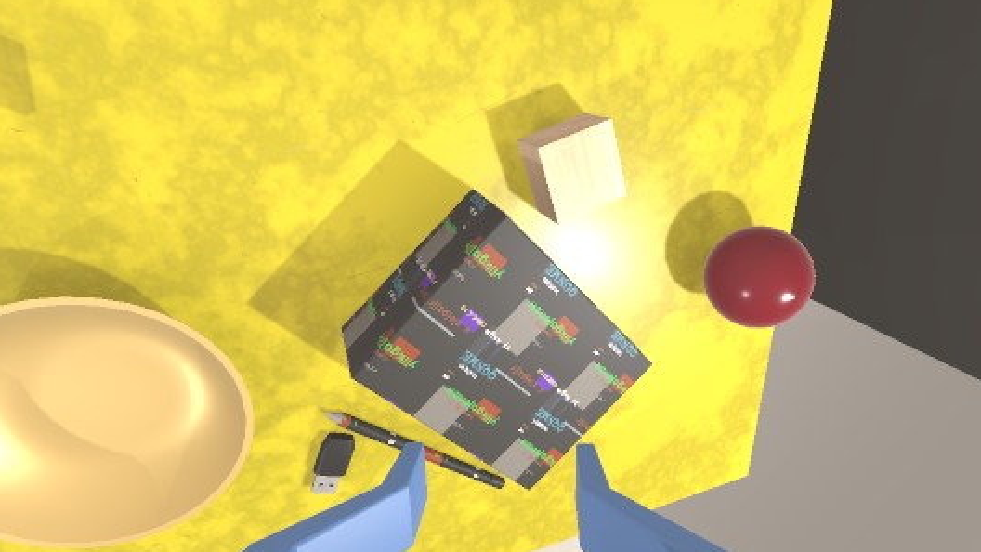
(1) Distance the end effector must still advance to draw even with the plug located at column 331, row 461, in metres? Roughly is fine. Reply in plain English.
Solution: The approach-axis offset between the TCP and the plug located at column 331, row 461 is 0.12 m.
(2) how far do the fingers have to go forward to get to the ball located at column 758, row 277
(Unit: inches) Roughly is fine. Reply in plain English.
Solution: Moving straight along its axis, the tool tip reaches the level of the ball located at column 758, row 277 after 6 in.
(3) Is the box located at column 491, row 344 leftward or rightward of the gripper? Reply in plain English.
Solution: The side of the gripper that the box located at column 491, row 344 is on is the left.
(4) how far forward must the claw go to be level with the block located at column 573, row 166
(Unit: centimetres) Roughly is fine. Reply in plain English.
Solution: The gripper's remaining advance to be level with the block located at column 573, row 166 is 13 cm.
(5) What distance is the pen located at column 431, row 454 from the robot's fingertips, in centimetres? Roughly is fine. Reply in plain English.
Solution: Distance from the claw tips to the pen located at column 431, row 454 is estimated at 18 cm.
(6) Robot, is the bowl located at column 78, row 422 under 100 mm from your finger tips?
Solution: No.
